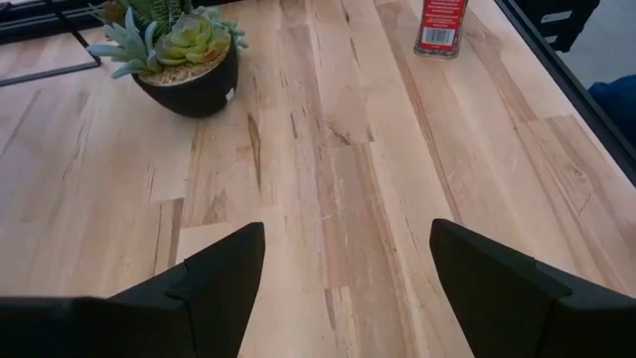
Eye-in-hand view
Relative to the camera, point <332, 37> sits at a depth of 39.2 cm.
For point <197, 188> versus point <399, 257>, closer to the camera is point <399, 257>.
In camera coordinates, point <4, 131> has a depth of 36.9 cm.
